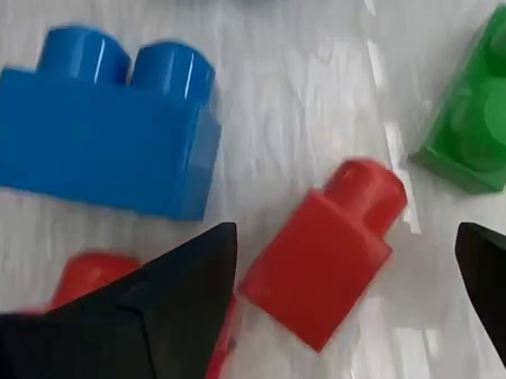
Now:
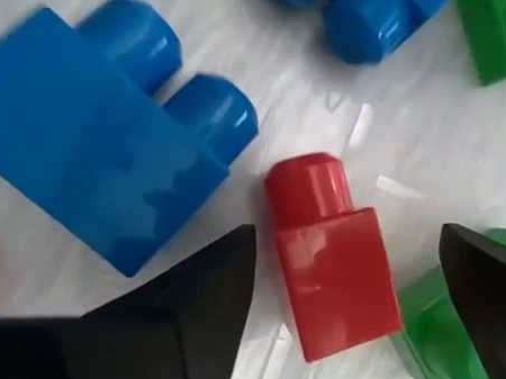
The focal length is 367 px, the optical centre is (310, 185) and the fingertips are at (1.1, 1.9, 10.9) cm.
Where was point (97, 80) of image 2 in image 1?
[73, 96]
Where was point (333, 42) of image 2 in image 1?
out of view
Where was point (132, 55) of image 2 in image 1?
[86, 65]
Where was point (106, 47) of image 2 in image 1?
[66, 71]
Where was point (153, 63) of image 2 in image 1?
[106, 62]
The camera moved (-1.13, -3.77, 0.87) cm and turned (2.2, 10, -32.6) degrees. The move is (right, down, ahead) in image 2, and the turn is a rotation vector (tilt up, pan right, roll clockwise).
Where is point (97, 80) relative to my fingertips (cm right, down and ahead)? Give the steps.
Same point in image 1: (73, 96)
Lens distortion: small
With the camera's turn undone = (73, 96) rotated by (-2.2, -10, 32.6) degrees = (75, -44)
Shift in y = -44 − 80 = -124 px
Pixels from centre = -44 − 185 = -229 px
Depth = (focal length × move down − pixels from centre × move ahead) / shift = (367 × (-3.77) − (-229) × 0.87) / (-124) = (-1383.59 − (-199.23)) / (-124) = -1184.36 / (-124) = 9.6 cm
Right of the camera = (x − centre x) × depth / focal length = (97 − 310) × 9.6 / 367 = -5.6 cm
Down from the camera = (y − centre y) × depth / focal length = (80 − 185) × 9.6 / 367 = -2.7 cm
Offset = (right, down, depth) − fingertips = (-5.6, -2.7, 9.6) − (1.1, 1.9, 10.9) = (-6.7, -4.6, -1.3) cm
If I closed now, would that point be between the fingertips? no
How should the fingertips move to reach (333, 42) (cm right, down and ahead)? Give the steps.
Same point in image 1: out of view, so can't triangulate
Depth by eye ≈ 13.6 cm
Right of the camera = (x − centre x) × depth / focal length = (333 − 310) × 13.6 / 367 = 0.9 cm
Down from the camera = (y − centre y) × depth / focal length = (42 − 185) × 13.6 / 367 = -5.3 cm
Offset = (right, down, depth) − fingertips = (0.9, -5.3, 13.6) − (1.1, 1.9, 10.9) = (-0.2, -7.2, 2.7) cm
If I closed now, would that point be between the fingertips? no
